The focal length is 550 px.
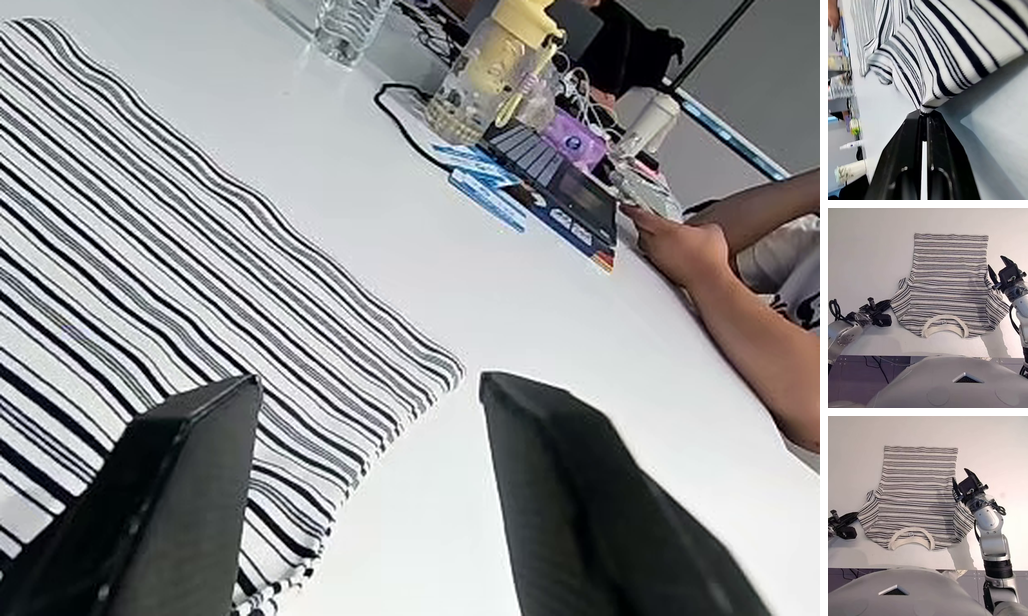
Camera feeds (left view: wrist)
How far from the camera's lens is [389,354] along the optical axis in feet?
0.99

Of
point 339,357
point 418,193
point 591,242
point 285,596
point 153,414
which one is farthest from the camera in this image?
point 591,242

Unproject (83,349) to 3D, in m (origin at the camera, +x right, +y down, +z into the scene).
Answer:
(-0.117, 0.015, 0.190)

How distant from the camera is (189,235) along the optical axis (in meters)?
0.27

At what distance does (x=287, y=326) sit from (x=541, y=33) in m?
0.56

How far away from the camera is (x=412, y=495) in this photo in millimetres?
235

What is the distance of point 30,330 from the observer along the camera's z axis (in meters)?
0.18

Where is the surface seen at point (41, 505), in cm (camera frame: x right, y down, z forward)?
(-10.3, 5.5, 14.5)

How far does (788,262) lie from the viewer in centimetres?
101.1

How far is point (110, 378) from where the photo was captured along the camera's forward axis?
189 mm

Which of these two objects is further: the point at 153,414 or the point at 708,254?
the point at 708,254

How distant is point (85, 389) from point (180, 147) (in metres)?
0.19

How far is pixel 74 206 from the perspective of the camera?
0.24m

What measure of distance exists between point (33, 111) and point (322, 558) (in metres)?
0.26

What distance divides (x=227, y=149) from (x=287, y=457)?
9.09 inches

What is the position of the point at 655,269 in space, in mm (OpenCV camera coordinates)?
(370, -56, 863)

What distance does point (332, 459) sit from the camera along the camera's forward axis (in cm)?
22.1

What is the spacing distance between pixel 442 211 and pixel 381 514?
350 millimetres

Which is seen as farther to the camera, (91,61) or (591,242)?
(591,242)

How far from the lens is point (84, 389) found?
179 mm

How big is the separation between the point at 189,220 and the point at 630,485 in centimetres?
26.7

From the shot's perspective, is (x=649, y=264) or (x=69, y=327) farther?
(x=649, y=264)

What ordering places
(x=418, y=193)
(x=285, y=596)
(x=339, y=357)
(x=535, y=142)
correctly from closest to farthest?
1. (x=285, y=596)
2. (x=339, y=357)
3. (x=418, y=193)
4. (x=535, y=142)
